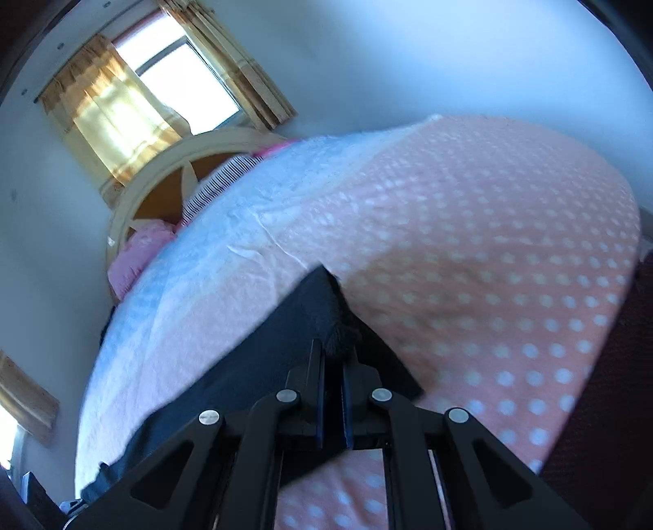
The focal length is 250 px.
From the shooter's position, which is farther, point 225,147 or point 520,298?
point 225,147

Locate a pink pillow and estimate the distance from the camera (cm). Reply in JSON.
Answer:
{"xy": [141, 257], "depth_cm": 120.2}

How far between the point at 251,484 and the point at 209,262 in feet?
1.922

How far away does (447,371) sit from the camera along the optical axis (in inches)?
5.30

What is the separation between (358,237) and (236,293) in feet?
0.678

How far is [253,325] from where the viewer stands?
27.9cm

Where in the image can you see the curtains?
[118,118]

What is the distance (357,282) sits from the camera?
23.0cm

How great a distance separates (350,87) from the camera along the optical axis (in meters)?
1.411

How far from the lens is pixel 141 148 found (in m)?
1.252

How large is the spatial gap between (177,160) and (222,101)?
1.940ft

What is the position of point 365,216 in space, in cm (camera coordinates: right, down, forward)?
(4.6, -7.8, 30.0)

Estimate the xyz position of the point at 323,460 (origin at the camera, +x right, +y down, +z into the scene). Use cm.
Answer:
(-0.3, 12.3, 13.8)

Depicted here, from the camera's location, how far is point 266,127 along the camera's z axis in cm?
155.1

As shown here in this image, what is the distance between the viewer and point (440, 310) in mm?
166

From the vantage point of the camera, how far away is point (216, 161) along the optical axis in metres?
1.519

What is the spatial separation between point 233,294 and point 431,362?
0.313 metres

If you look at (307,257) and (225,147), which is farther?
(225,147)
